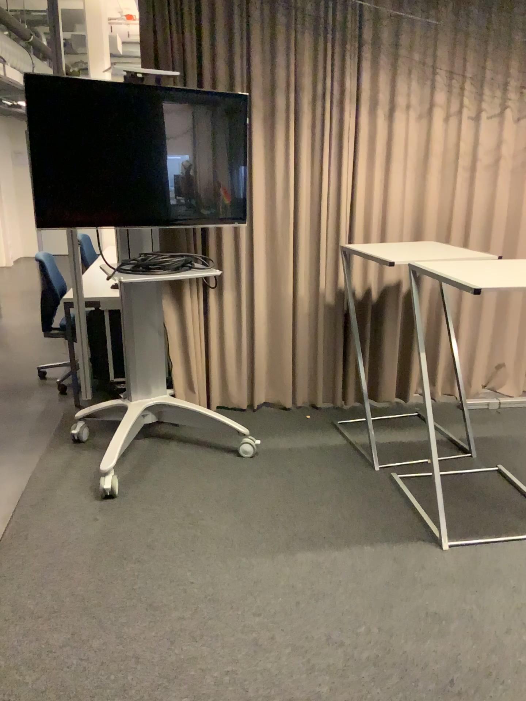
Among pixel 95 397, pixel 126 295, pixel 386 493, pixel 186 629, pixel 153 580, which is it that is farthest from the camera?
pixel 95 397

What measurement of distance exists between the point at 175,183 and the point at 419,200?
1501 millimetres

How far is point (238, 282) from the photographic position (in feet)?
11.6

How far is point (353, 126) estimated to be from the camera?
131 inches

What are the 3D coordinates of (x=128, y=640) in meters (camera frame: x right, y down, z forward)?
(-0.44, 0.98, 1.92)

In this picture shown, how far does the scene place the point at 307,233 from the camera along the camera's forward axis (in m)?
3.53

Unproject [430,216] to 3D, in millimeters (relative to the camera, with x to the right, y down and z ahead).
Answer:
(1025, -771, 3551)

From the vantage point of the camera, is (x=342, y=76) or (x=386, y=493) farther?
(x=342, y=76)

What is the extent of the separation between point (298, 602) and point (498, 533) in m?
0.97

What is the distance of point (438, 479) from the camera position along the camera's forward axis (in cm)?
254

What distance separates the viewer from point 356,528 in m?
2.54

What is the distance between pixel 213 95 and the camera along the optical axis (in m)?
2.91

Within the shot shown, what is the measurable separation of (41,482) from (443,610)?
1.94 metres

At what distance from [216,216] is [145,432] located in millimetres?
1321

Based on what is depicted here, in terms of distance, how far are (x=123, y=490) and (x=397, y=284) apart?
2026 mm

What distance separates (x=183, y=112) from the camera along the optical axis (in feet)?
9.35

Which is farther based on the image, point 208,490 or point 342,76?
point 342,76

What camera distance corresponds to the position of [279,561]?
7.62 feet

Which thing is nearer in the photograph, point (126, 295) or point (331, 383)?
point (126, 295)

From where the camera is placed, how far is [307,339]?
3727 mm

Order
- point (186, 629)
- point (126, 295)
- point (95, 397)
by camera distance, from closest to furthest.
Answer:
point (186, 629)
point (126, 295)
point (95, 397)

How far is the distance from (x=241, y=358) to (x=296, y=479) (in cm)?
99

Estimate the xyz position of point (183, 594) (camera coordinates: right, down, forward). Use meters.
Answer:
(-0.29, 0.92, 2.14)
